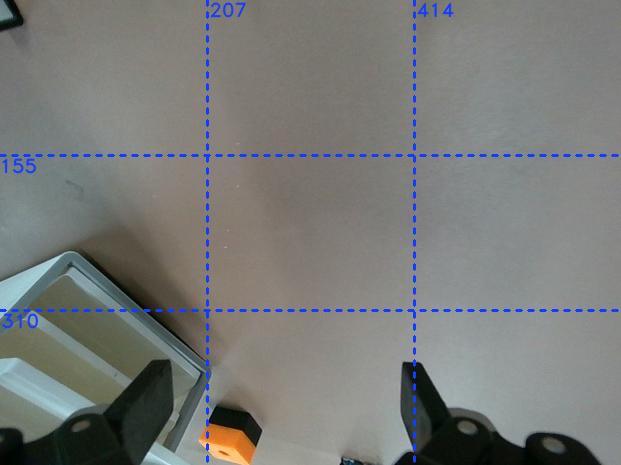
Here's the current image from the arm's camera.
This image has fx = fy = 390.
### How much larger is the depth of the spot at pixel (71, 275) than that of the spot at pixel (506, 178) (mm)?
Looks like 213 mm.

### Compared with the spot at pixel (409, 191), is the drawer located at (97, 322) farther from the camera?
yes

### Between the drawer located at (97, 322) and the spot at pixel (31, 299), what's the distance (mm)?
My estimate is 107 mm.

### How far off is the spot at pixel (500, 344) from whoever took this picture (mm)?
Somewhere near 370 mm.

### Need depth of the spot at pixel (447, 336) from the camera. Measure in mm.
386 mm from the camera.

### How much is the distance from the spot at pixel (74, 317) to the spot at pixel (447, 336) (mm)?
Around 451 mm, point to point.

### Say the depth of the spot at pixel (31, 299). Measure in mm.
Its depth is about 426 mm.

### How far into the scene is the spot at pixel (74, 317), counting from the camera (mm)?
Maybe 491 mm.

